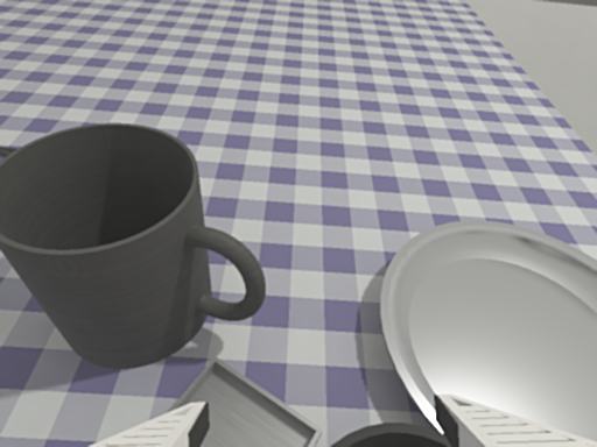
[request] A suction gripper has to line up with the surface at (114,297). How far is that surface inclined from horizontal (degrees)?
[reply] about 90 degrees
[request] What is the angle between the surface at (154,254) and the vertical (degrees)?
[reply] about 0 degrees
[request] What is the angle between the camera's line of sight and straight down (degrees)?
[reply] about 45 degrees
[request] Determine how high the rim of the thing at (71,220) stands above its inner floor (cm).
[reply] about 9.4 centimetres
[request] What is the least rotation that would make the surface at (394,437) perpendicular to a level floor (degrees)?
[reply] about 2 degrees
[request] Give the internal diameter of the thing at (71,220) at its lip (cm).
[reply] about 8.3 centimetres
